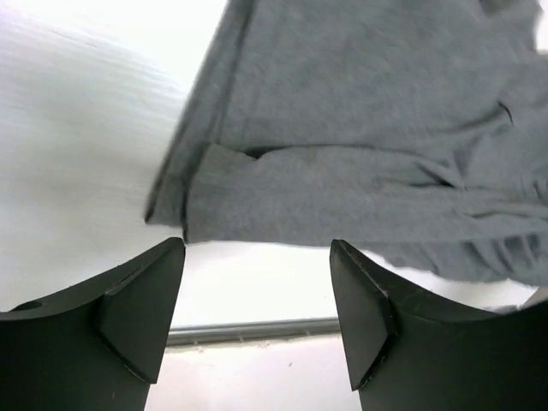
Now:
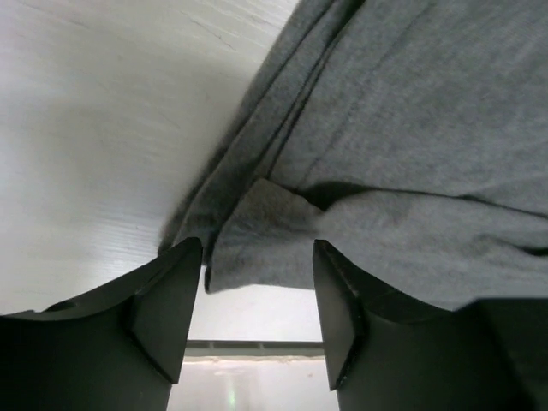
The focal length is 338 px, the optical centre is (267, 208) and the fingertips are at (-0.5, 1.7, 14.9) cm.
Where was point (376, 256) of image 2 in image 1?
[307, 205]
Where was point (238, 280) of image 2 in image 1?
[209, 236]
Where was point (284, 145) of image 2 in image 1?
[224, 114]
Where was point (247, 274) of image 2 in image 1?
[215, 229]
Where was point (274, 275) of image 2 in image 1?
[235, 231]
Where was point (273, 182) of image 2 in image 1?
[222, 146]
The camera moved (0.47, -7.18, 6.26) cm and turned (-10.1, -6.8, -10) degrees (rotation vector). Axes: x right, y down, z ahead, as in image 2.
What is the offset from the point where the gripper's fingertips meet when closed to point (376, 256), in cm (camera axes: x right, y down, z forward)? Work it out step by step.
Match in image 1: (307, 205)
Lens distortion: small
Corrected for the turn = (307, 205) rotated by (10.1, 6.8, 10) degrees = (355, 155)
Shift in y = 155 - 256 = -101 px
Pixels from centre = 155 - 208 = -53 px
Depth = (focal length * move down - pixels from centre * move ahead) / shift = (338 * (-7.18) - (-53) * 6.26) / (-101) = (-2426.84 - (-331.78)) / (-101) = -2095.06 / (-101) = 20.7 cm
Right of the camera = (x - centre x) * depth / focal length = (376 - 267) * 20.7 / 338 = 6.7 cm
Down from the camera = (y - centre y) * depth / focal length = (256 - 208) * 20.7 / 338 = 2.9 cm
Offset = (right, down, depth) - fingertips = (6.7, 2.9, 20.7) - (-0.5, 1.7, 14.9) = (7.2, 1.2, 5.8) cm
If I closed now, would that point be between the fingertips? no
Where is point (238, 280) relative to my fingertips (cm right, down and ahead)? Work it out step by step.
Match in image 1: (209, 236)
Lens distortion: small
Corrected for the turn = (209, 236) rotated by (10.1, 6.8, 10) degrees = (251, 170)
Shift in y = 170 - 280 = -110 px
Pixels from centre = 170 - 208 = -38 px
Depth = (focal length * move down - pixels from centre * move ahead) / shift = (338 * (-7.18) - (-38) * 6.26) / (-110) = (-2426.84 - (-237.88)) / (-110) = -2188.96 / (-110) = 19.9 cm
Right of the camera = (x - centre x) * depth / focal length = (238 - 267) * 19.9 / 338 = -1.7 cm
Down from the camera = (y - centre y) * depth / focal length = (280 - 208) * 19.9 / 338 = 4.2 cm
Offset = (right, down, depth) - fingertips = (-1.7, 4.2, 19.9) - (-0.5, 1.7, 14.9) = (-1.2, 2.5, 5.0) cm
If I closed now, would that point be between the fingertips? no
